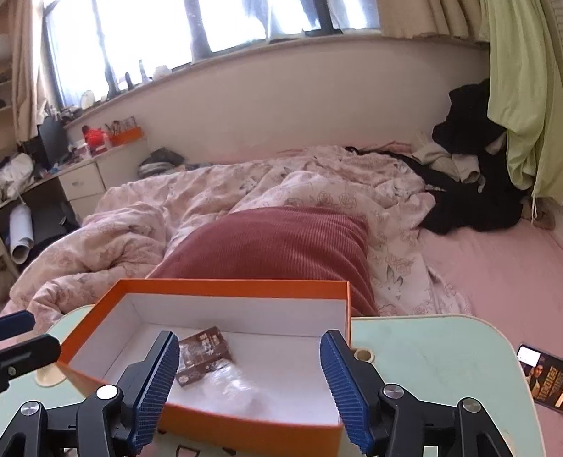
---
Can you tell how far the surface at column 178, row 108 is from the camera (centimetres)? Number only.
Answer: 123
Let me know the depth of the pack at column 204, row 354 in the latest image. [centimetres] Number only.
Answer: 23
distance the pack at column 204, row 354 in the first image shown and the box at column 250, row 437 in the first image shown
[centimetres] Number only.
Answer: 12
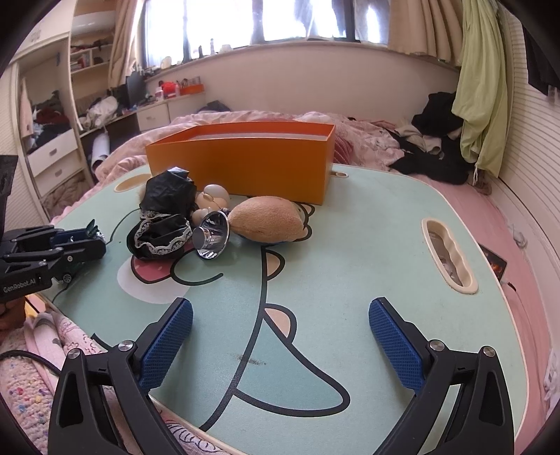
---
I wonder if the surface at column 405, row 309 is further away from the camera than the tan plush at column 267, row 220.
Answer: no
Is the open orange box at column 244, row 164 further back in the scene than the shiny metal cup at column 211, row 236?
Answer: yes
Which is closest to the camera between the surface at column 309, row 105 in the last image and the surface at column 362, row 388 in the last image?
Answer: surface at column 362, row 388 in the last image
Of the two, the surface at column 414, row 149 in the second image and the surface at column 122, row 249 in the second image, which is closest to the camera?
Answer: surface at column 122, row 249 in the second image
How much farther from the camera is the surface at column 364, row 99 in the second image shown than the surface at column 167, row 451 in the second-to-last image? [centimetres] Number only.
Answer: 85
